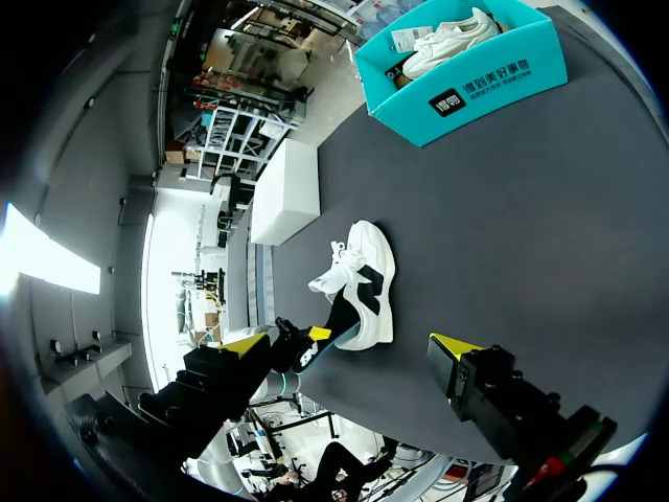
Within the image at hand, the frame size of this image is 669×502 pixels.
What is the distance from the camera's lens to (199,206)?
12.960ft

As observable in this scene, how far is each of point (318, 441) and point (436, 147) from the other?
317.7cm

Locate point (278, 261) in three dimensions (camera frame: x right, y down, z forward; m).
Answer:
(-0.340, 0.022, 1.007)

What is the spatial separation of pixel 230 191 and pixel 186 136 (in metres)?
1.44

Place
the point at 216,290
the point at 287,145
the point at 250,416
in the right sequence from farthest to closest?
the point at 216,290 → the point at 250,416 → the point at 287,145

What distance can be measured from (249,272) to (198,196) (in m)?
3.90

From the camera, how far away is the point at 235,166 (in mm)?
3947

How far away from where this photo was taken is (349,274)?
439 millimetres

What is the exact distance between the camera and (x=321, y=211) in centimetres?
72.8

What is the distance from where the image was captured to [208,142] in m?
2.93

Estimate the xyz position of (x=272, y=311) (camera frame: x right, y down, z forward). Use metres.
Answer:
(-0.399, 0.276, 1.056)

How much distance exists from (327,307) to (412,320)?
12.21 inches

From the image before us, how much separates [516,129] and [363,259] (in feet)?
1.35

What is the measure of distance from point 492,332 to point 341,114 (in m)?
2.58

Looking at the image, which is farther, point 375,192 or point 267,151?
point 267,151

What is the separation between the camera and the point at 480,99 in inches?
10.46

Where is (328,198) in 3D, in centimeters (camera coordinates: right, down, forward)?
(-7.0, -19.4, 69.9)

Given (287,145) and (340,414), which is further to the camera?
(287,145)

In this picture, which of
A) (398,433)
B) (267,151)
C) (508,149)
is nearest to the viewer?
(508,149)

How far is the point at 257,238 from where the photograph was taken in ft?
2.82

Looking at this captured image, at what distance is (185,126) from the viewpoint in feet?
7.10

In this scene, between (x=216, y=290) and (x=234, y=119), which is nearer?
(x=234, y=119)

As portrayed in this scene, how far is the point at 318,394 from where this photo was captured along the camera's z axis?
0.69 metres
